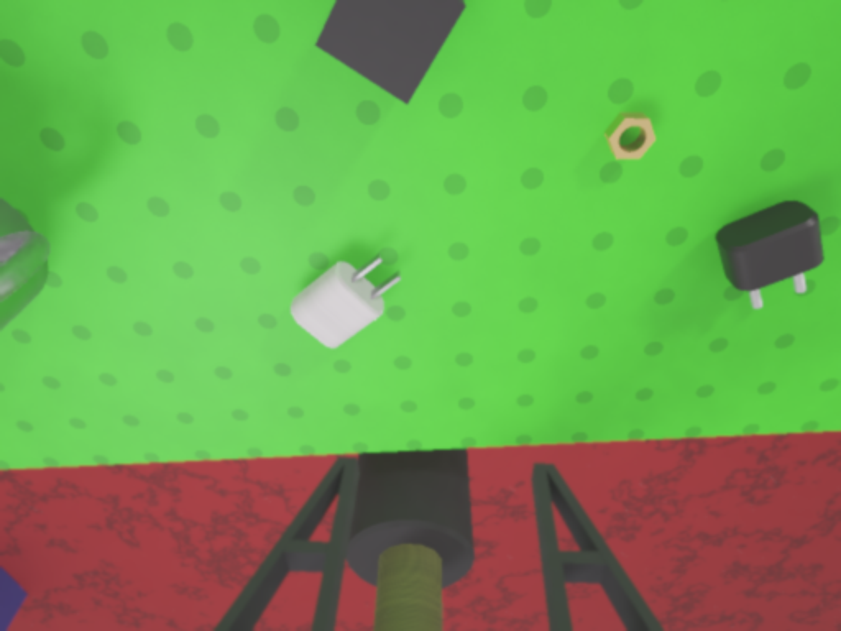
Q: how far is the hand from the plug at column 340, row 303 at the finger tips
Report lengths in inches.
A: 6 inches
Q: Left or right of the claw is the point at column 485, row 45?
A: right
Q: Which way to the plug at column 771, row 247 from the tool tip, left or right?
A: right
